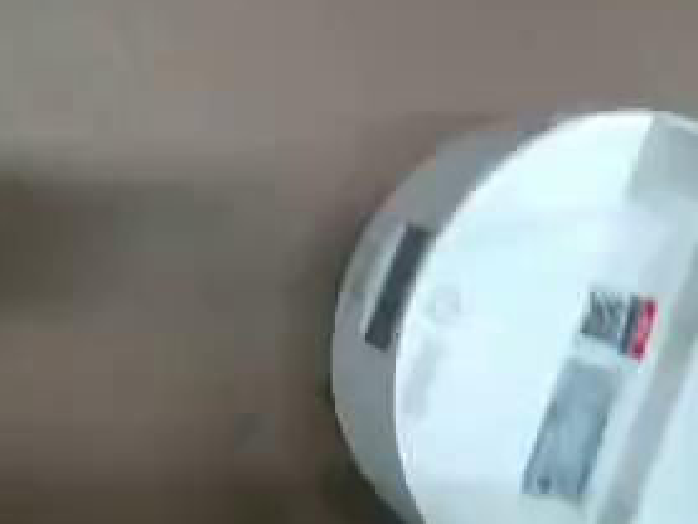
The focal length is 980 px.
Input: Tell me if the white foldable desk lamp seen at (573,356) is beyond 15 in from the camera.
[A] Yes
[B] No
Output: B
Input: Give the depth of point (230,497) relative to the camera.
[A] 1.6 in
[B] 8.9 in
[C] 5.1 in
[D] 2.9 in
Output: B
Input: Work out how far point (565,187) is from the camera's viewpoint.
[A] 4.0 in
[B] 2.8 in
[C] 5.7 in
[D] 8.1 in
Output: D
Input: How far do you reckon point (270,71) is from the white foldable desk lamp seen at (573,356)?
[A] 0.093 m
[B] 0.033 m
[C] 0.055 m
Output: A
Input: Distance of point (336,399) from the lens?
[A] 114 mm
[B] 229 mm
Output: B
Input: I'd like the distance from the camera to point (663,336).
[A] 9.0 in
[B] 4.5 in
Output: A
